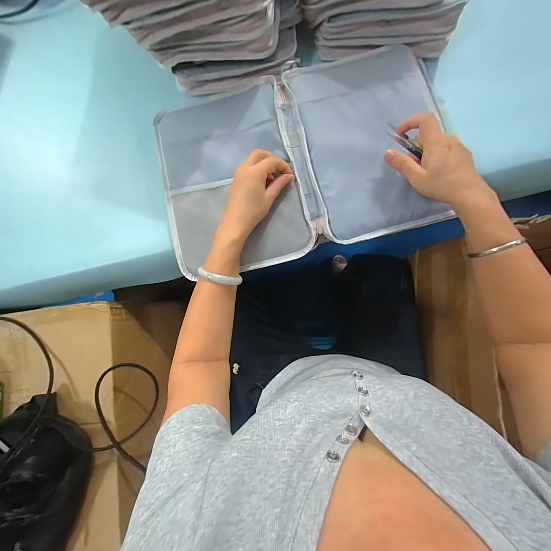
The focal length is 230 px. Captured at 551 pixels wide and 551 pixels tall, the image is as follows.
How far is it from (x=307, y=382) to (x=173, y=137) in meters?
0.444

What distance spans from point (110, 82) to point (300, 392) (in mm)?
615

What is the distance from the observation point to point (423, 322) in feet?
1.841

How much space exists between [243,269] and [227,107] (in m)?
0.284

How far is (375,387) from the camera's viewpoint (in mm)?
271

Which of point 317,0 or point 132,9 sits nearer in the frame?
point 132,9

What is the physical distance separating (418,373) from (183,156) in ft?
2.115

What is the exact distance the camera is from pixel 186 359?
31.6 centimetres

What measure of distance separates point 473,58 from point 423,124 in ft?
1.977

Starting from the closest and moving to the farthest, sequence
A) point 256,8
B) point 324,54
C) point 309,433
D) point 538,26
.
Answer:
point 309,433 → point 256,8 → point 324,54 → point 538,26

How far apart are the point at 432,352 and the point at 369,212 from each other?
1.227 feet

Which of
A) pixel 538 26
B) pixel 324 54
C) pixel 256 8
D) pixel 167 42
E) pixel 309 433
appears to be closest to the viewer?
pixel 309 433

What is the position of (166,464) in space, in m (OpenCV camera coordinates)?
(-0.097, 0.168, 0.209)

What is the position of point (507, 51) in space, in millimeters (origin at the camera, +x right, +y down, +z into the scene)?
(581, -561, 587)

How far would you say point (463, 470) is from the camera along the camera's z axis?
17.7 centimetres

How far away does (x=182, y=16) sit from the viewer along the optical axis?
341mm

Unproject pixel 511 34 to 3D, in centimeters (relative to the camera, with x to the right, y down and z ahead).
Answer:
(57.4, -58.6, 57.1)

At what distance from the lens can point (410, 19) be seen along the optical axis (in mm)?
365

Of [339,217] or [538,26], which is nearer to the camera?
[339,217]

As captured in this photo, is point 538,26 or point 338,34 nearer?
point 338,34

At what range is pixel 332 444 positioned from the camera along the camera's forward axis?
219mm

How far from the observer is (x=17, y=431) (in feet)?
1.273

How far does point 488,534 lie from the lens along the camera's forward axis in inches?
5.56
